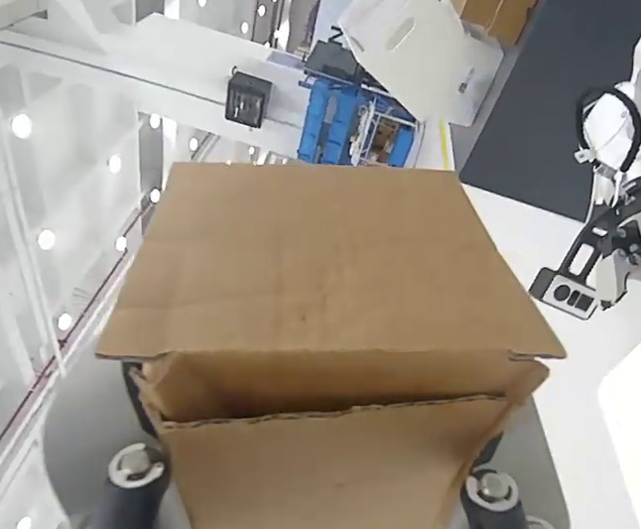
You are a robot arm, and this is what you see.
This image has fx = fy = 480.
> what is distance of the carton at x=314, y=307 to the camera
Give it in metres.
0.10
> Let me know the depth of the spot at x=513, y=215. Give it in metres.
2.99
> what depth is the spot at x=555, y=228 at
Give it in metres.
2.45
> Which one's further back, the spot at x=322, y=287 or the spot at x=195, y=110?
spot at x=195, y=110
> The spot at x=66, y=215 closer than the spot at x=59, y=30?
nope
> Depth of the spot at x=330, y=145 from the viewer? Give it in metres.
7.45
